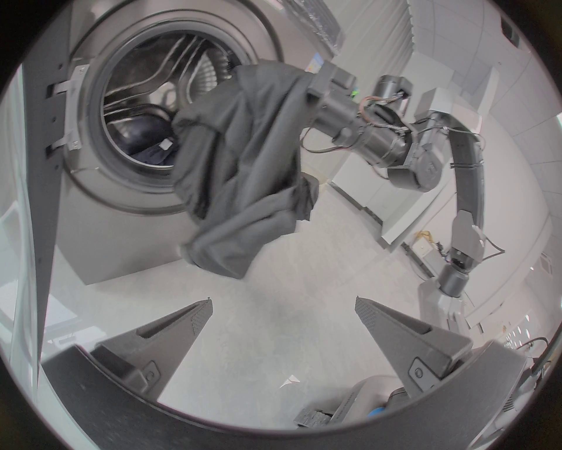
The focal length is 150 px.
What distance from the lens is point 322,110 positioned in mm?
130

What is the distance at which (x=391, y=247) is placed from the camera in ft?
5.023

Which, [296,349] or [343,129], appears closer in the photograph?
[343,129]

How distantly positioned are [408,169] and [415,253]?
2.672m

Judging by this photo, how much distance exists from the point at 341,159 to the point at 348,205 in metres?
0.707

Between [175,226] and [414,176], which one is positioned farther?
[175,226]

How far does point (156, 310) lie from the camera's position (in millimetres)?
289

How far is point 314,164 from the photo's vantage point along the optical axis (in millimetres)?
1673

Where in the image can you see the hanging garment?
[240,163]

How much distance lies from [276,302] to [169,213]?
0.434 metres

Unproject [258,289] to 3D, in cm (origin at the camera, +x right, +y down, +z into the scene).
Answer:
(-7.7, 22.6, 50.8)

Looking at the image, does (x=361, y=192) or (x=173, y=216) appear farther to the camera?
(x=361, y=192)

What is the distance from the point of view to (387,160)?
0.501 ft

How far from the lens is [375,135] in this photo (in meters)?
0.135

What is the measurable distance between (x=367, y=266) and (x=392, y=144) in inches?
44.90

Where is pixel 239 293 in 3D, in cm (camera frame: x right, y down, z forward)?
(-13.4, 22.3, 45.8)

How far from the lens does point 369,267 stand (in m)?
1.067

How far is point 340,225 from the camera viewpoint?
1.418 metres
